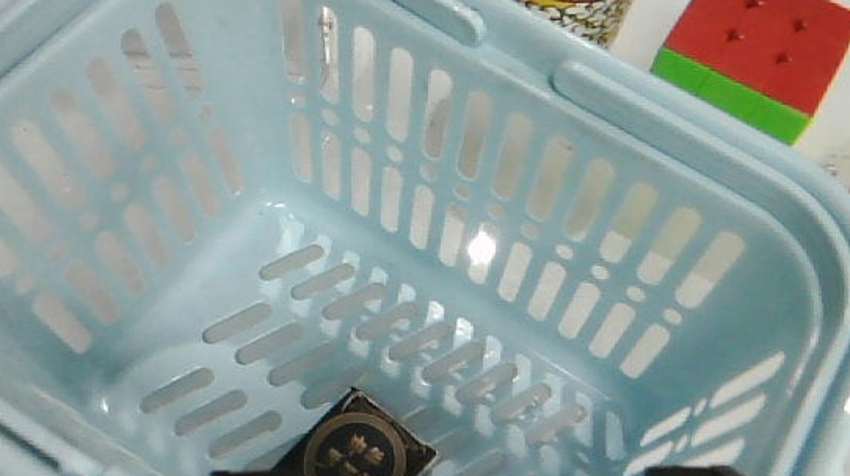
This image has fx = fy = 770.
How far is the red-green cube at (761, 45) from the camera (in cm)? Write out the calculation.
Physical size ~ 8.7 cm
Edge pixels: (687, 6), (831, 83)
Size in pixels = sqrt((831 - 687)**2 + (83 - 6)**2) = 163 px
Distance from the camera = focal length * physical size / size in pixels = 770 * 8.7 / 163 = 41.1 cm
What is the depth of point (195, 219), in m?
0.405
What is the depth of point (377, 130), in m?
0.365
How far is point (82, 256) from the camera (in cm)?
34.5
